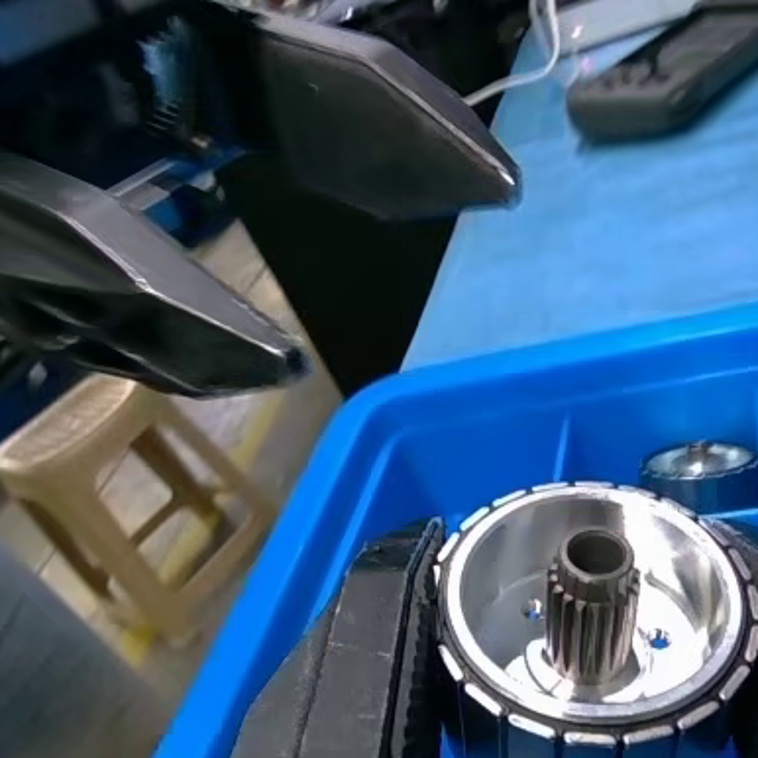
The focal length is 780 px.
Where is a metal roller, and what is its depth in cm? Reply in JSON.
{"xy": [599, 609], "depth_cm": 7.4}
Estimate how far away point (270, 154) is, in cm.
14.4
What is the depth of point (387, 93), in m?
0.126
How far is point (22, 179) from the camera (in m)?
0.098
